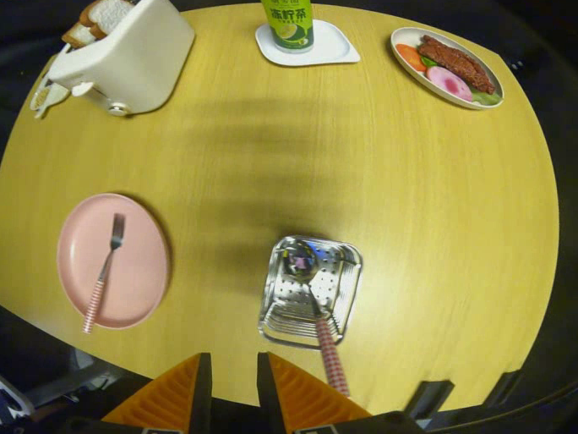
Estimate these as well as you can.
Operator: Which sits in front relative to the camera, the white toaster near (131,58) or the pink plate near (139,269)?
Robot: white toaster
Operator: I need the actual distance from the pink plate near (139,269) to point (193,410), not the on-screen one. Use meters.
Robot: 0.303
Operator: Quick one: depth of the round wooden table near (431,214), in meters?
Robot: 0.306
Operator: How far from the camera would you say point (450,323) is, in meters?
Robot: 0.283
